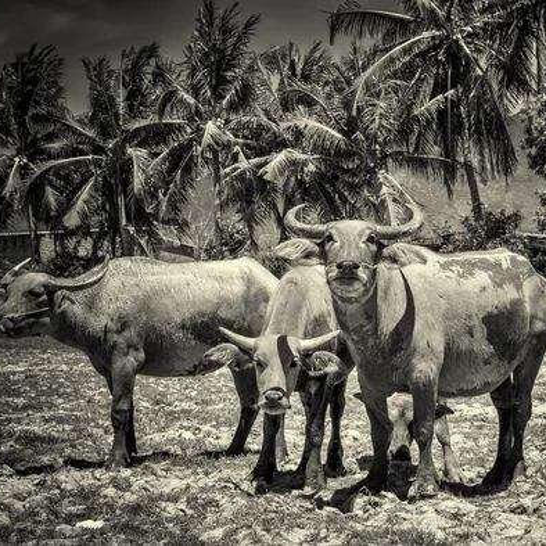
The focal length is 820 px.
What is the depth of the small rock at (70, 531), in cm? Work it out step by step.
Endpoints: (55, 528), (82, 532)
True size: about 21.8 cm
Size in pixels = sqrt((82 - 55)^2 + (532 - 528)^2) = 27 px
Depth = focal length * true size / size in pixels = 820 * 21.8 / 27 = 662.1 cm
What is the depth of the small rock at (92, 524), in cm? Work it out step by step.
Endpoints: (75, 523), (104, 525)
True size: about 24.7 cm
Size in pixels = sqrt((104 - 75)^2 + (525 - 523)^2) = 29 px
Depth = focal length * true size / size in pixels = 820 * 24.7 / 29 = 698.4 cm
